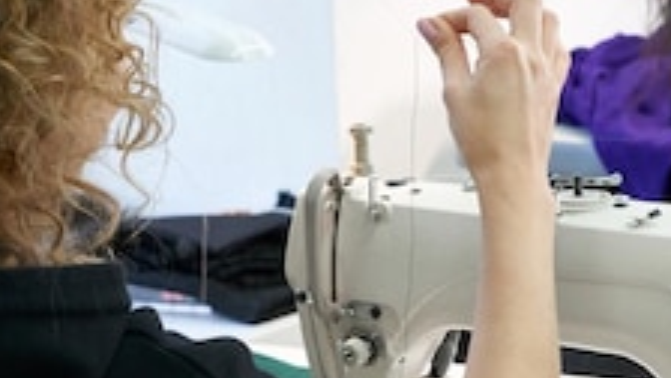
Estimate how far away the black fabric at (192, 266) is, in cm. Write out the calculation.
Edge pixels: (112, 250), (287, 242)
True span ≈ 18.6 cm
Apparent span = √((287 - 112)² + (250 - 242)²) = 175 px
Focal length ≈ 2460 px
Distance = focal length × true span / apparent span = 2460 × 18.6 / 175 = 261.5 cm
